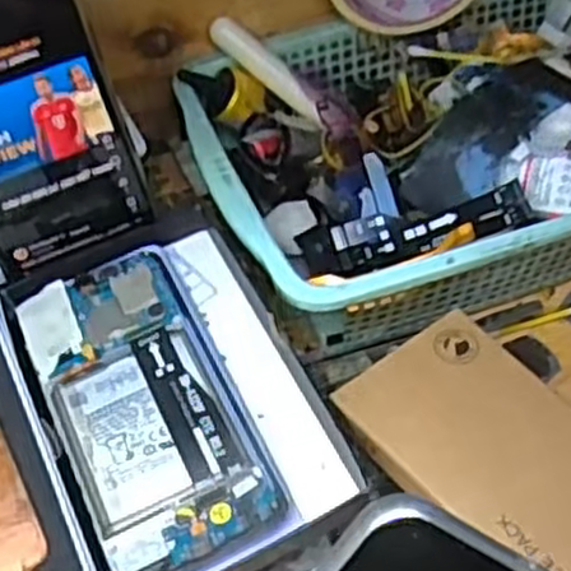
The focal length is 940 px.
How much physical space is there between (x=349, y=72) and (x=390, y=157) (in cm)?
7.3

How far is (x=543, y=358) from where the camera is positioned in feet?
1.569

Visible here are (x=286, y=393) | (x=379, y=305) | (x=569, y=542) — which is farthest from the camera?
(x=379, y=305)

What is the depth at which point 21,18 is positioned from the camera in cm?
39.7

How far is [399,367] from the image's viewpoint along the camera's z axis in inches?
16.72

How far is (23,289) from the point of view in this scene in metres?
0.449

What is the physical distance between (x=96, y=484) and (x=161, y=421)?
0.117ft

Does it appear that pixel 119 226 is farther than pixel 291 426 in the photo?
Yes

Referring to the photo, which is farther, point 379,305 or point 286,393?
point 379,305

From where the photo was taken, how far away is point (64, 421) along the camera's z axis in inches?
15.51

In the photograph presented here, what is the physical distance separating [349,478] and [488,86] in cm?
24.2

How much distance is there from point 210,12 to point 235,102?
0.049 meters

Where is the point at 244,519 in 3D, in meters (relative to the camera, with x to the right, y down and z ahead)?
(-0.016, 0.089, 0.355)

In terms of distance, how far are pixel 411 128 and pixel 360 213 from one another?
0.187 feet

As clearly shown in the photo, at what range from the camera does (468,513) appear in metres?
0.379

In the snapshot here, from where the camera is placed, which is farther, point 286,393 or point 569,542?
point 286,393

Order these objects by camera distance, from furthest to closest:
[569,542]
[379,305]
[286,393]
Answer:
[379,305] > [286,393] > [569,542]

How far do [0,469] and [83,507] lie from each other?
1.43 inches

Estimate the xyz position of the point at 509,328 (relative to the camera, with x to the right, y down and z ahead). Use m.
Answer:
(0.120, 0.023, 0.495)

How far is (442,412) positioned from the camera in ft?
1.341

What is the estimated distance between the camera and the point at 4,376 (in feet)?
1.309

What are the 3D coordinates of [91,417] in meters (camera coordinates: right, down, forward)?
(-0.079, 0.055, 0.392)

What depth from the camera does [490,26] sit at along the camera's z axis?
57.1 centimetres
